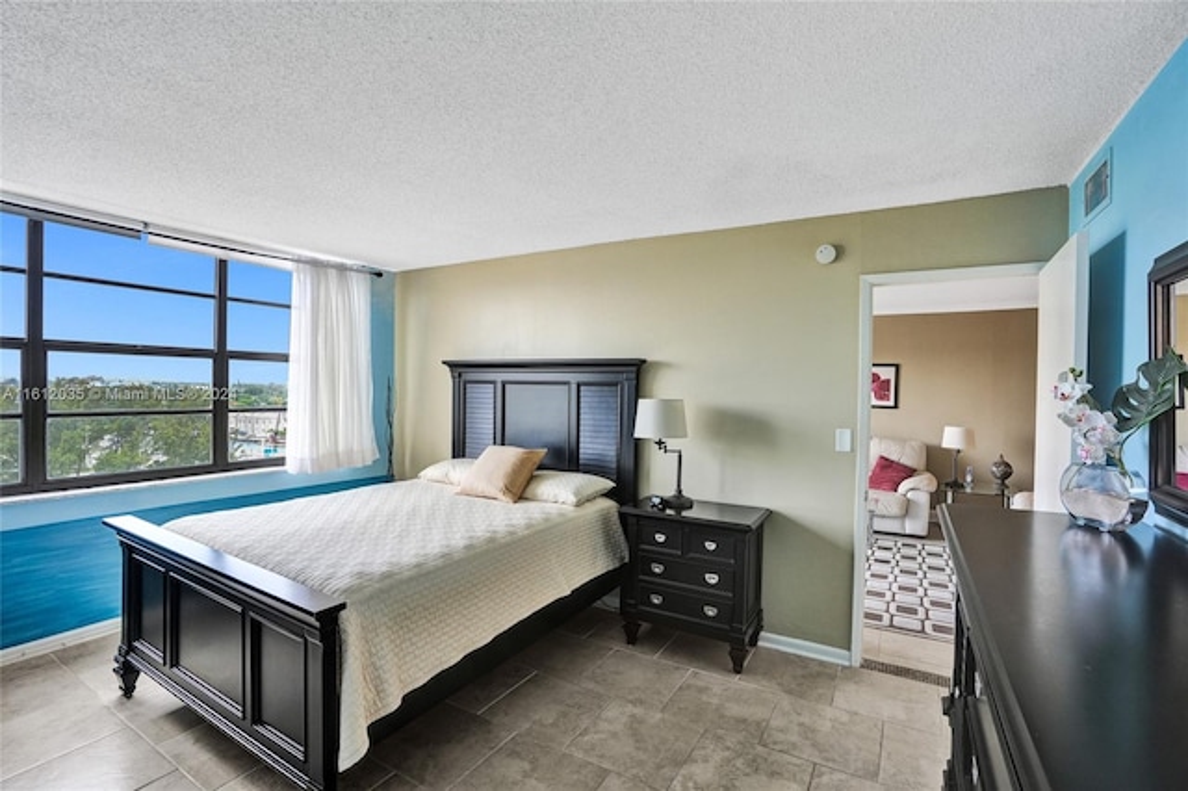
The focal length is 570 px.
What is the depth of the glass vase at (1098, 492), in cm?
149.7
